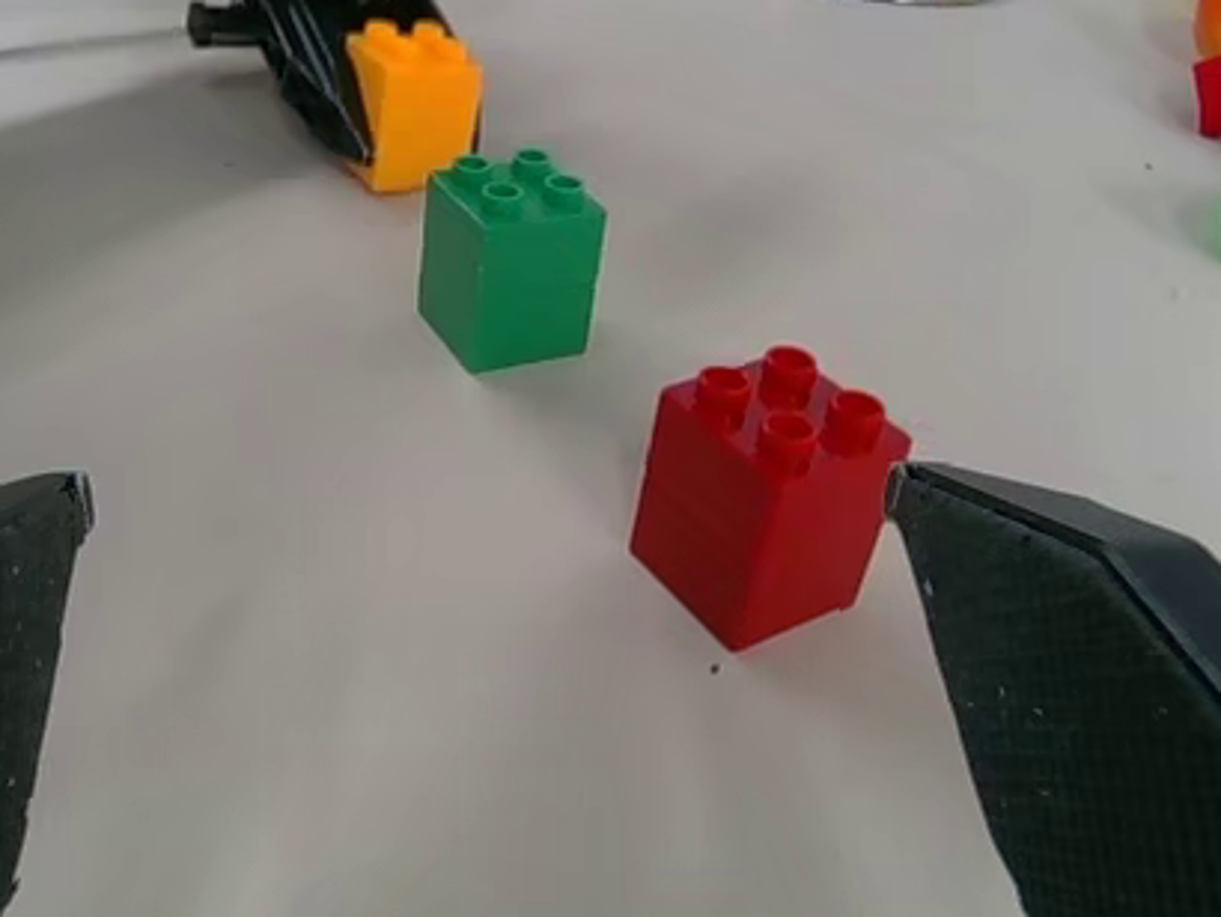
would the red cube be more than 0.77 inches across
yes
